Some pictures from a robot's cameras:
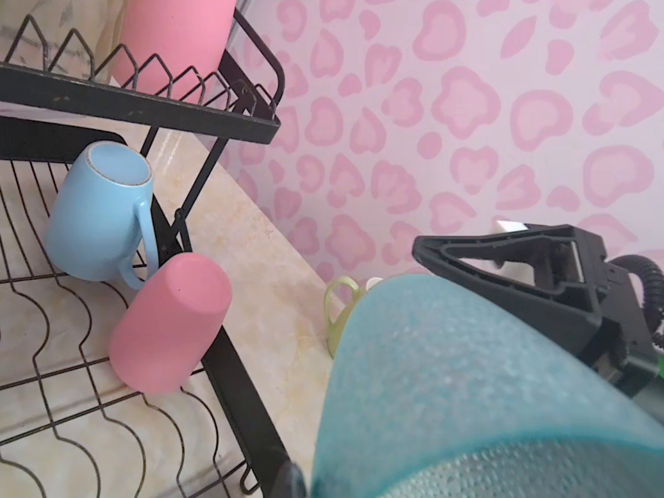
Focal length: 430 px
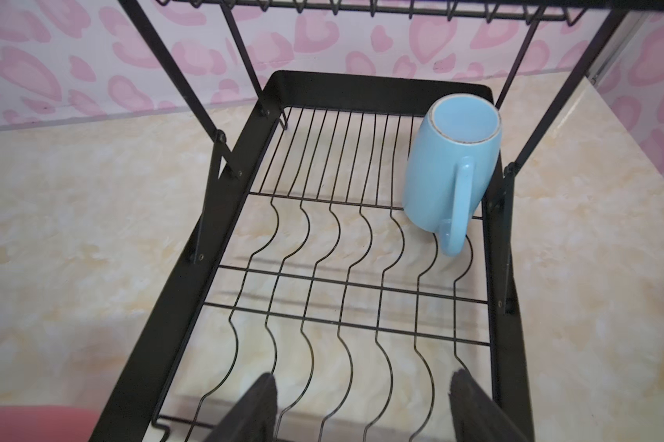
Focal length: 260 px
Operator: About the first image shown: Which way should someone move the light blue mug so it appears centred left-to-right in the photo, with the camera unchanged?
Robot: right
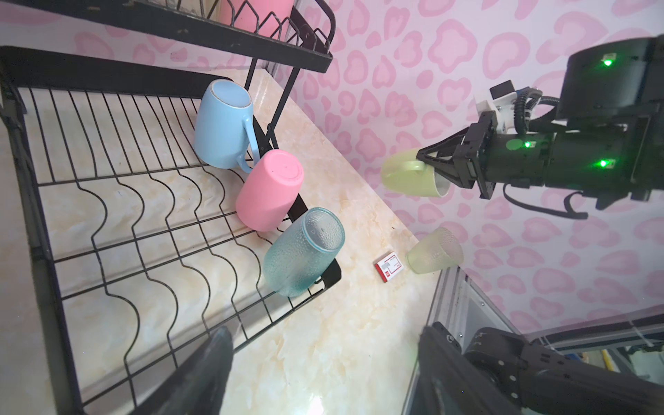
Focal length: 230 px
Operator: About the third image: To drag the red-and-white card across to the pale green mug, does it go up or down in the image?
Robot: up
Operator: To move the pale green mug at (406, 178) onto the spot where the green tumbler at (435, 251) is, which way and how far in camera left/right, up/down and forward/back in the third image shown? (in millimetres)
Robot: right 97 mm, then down 130 mm, then forward 106 mm
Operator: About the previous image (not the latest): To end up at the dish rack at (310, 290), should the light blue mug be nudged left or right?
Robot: left
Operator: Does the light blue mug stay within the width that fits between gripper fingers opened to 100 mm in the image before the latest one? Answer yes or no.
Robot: yes
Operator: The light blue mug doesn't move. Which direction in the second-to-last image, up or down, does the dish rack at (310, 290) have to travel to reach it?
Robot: up
